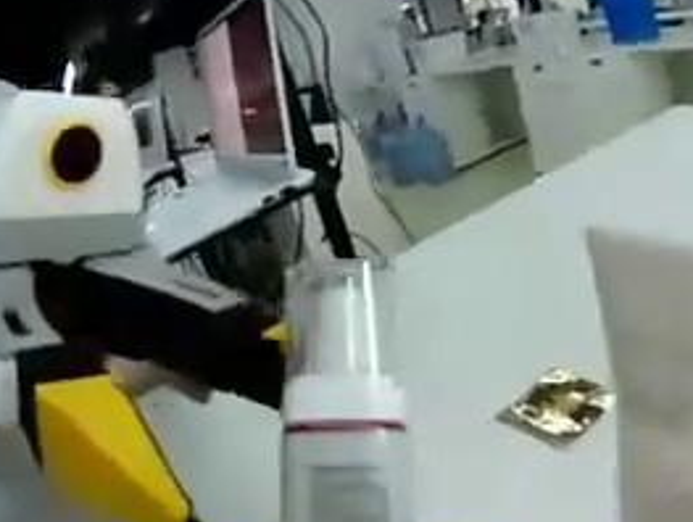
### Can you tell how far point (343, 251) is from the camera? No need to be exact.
About 86 centimeters.

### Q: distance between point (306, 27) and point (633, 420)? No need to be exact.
About 469 centimeters.

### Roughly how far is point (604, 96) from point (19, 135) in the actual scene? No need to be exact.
About 279 centimeters.

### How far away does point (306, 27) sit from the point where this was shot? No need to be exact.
About 436 centimeters.

